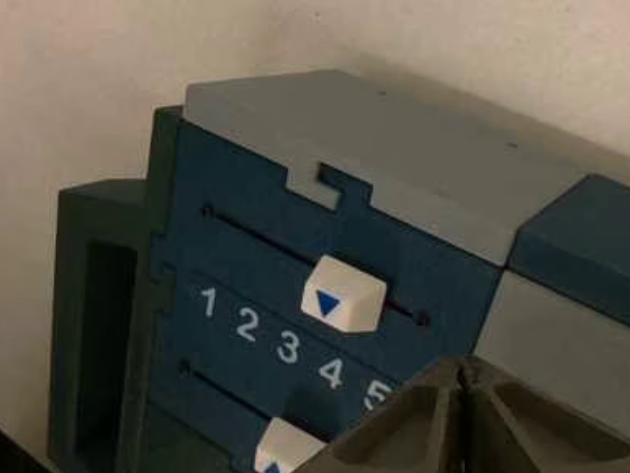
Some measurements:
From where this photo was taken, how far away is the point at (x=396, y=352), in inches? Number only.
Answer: 7.0
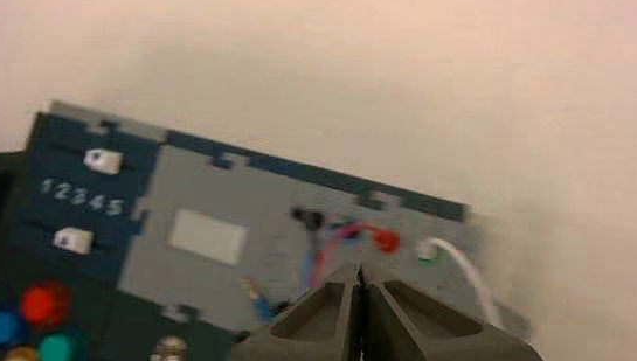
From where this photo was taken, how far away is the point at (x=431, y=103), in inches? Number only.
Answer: 14.8
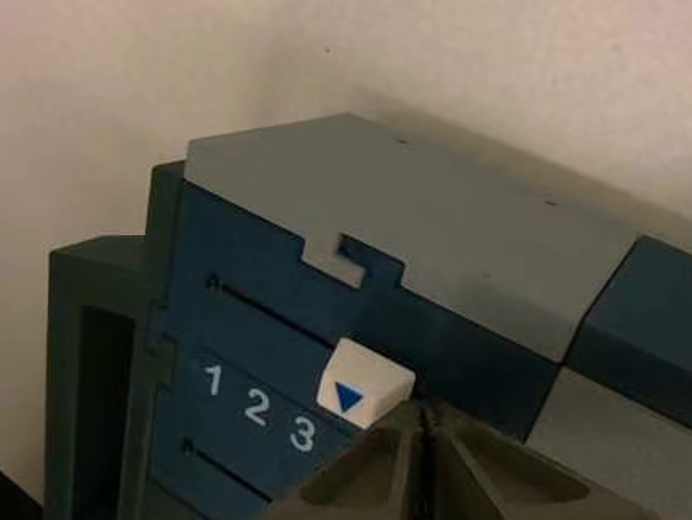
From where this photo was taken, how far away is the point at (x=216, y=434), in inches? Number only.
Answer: 7.4
